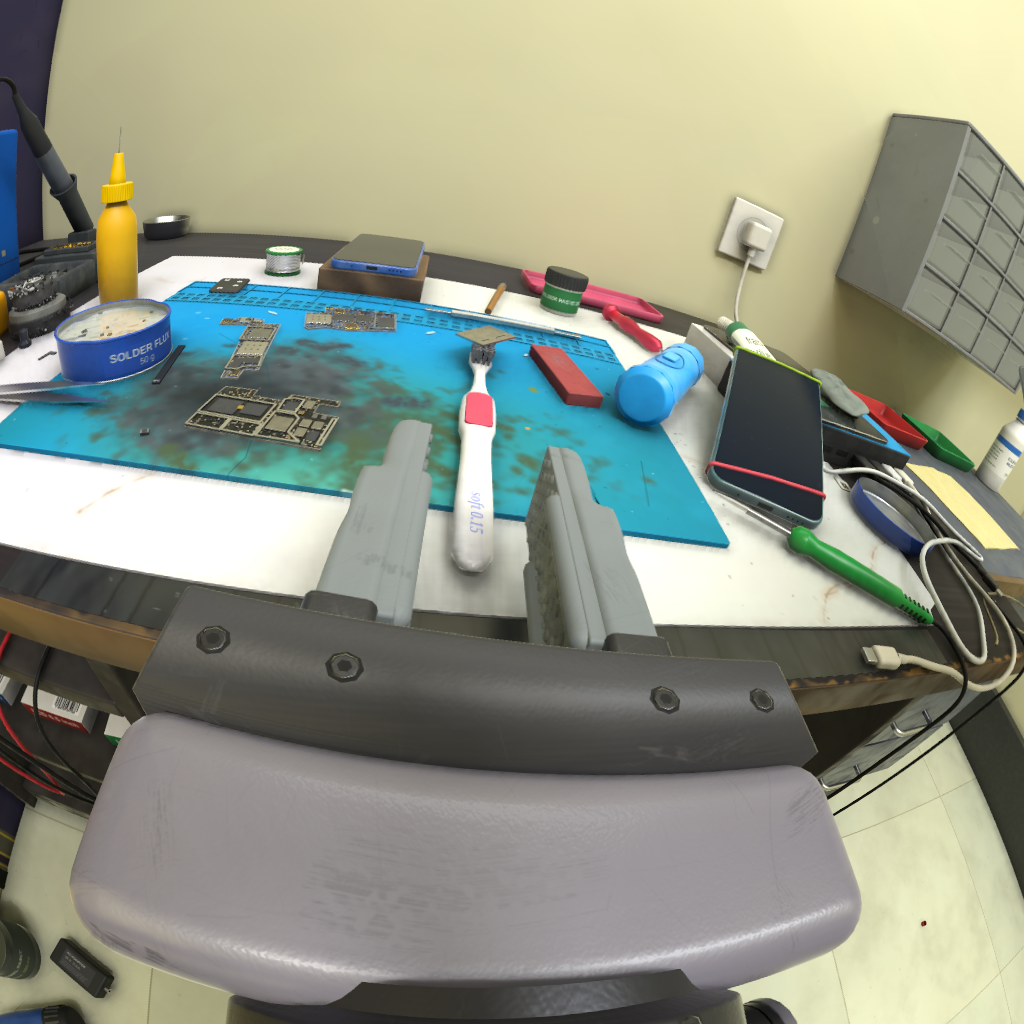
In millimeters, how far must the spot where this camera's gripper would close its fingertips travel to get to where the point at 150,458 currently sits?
133

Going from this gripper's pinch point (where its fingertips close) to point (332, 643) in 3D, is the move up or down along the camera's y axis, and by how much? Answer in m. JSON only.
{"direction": "down", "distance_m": 0.028}

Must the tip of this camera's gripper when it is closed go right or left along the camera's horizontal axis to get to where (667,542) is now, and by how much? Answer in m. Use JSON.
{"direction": "right", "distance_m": 0.074}

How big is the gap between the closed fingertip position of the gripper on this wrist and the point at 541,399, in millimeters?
136

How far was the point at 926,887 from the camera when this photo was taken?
26.99 inches

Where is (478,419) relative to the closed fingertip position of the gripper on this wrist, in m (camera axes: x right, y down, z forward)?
(-0.006, -0.029, 0.068)

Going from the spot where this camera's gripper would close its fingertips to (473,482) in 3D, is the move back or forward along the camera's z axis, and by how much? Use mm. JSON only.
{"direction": "forward", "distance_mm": 33}

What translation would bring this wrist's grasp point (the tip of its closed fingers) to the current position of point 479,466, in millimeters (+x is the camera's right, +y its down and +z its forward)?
(-3, -6, 42)

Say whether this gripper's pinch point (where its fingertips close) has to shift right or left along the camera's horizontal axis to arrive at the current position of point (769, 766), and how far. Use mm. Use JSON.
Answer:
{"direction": "right", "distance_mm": 47}

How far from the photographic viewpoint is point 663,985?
32mm

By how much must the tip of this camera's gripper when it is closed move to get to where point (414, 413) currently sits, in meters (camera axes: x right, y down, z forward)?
(-0.036, -0.035, 0.079)

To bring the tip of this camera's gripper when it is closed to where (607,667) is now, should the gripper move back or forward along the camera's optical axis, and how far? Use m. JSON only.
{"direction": "back", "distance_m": 0.084}

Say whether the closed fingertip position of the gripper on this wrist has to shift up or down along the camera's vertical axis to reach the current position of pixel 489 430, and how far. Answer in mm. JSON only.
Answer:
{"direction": "up", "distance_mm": 24}

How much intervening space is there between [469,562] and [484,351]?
0.520 ft

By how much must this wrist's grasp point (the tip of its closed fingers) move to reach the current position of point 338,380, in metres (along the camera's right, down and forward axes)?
(-0.079, -0.055, 0.089)

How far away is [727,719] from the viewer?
64 millimetres

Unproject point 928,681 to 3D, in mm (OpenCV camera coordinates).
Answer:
(205, 84, 181)

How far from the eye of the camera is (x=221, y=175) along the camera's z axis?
47.5 cm
